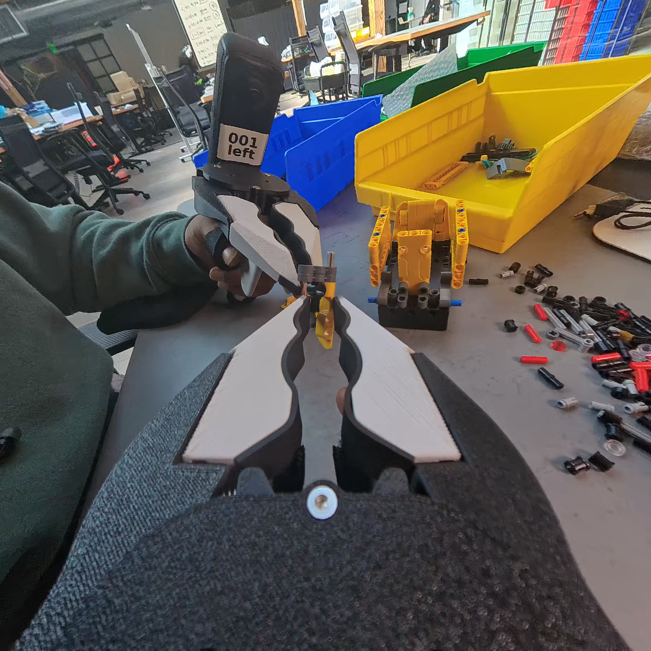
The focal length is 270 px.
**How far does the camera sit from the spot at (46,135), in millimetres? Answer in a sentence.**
The spot at (46,135) appears at a camera distance of 2785 millimetres.

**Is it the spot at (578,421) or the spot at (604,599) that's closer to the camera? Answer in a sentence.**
Between the spot at (578,421) and the spot at (604,599), the one more in the foreground is the spot at (604,599).

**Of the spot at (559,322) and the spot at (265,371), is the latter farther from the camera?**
No

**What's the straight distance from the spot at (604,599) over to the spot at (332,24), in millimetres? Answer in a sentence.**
Measured in 3D, the distance from the spot at (604,599) to the spot at (332,24) is 5297 millimetres.

